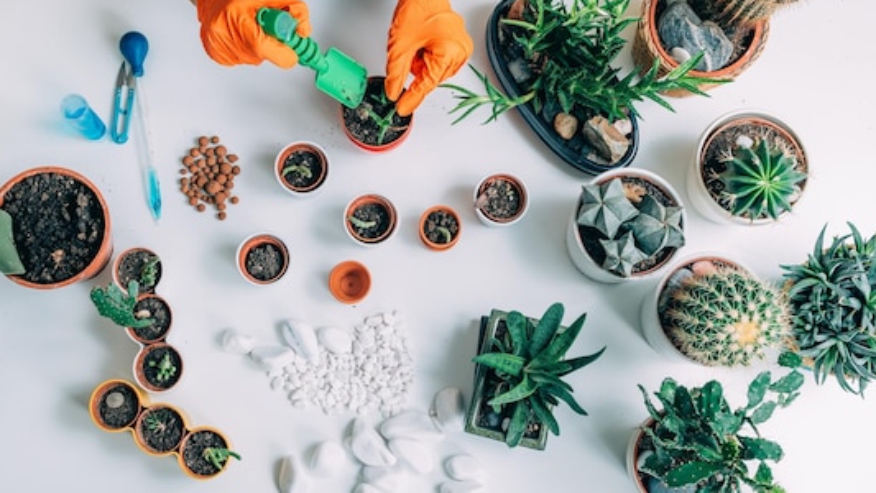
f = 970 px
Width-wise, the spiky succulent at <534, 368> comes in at 5.4 inches.
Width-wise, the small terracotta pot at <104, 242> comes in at 4.7 inches.
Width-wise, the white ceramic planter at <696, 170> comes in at 4.7 inches.
